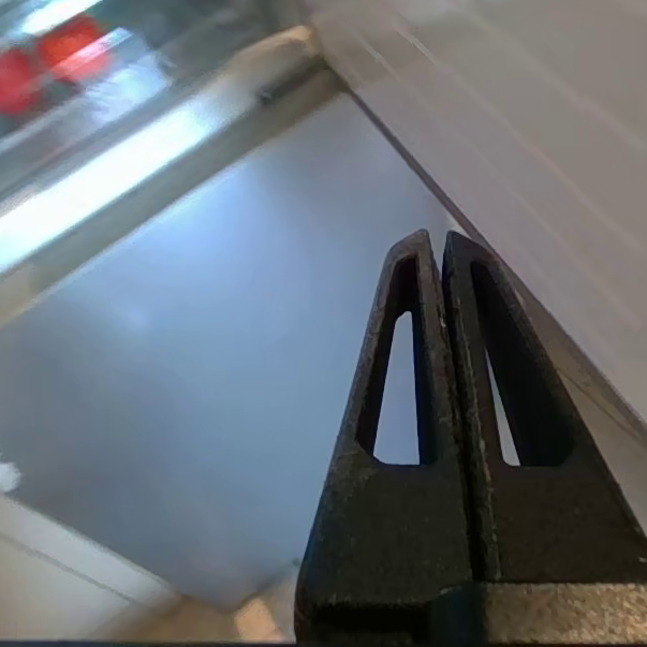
Could you tell me whether the tomato at (74, 53) would fit into a gap 80 mm wide? Answer yes or no.
Yes

